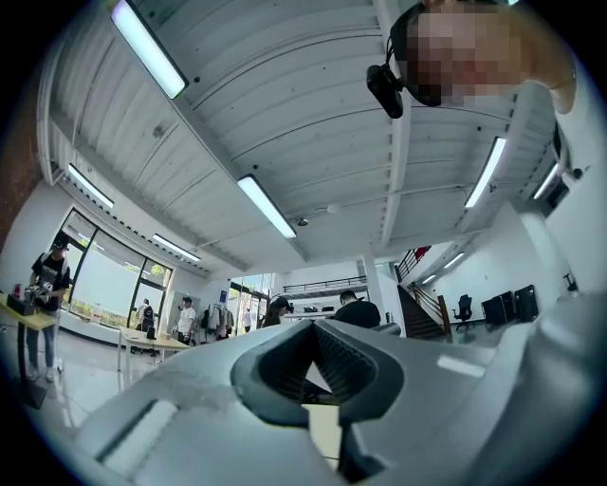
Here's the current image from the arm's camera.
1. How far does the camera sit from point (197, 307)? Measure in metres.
The distance from the camera to point (197, 307) is 3.0 m.
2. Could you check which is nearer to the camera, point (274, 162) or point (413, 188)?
For point (274, 162) versus point (413, 188), closer to the camera is point (274, 162).
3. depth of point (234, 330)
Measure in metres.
From the viewpoint of this photo, point (234, 330) is 3.5 m away.
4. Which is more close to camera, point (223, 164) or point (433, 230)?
Weighing point (223, 164) against point (433, 230) for camera distance, the nearer is point (223, 164).
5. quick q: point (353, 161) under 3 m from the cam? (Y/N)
Y.
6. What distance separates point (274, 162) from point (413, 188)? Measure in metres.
Straight-line distance, point (274, 162) to point (413, 188): 1.7 m.
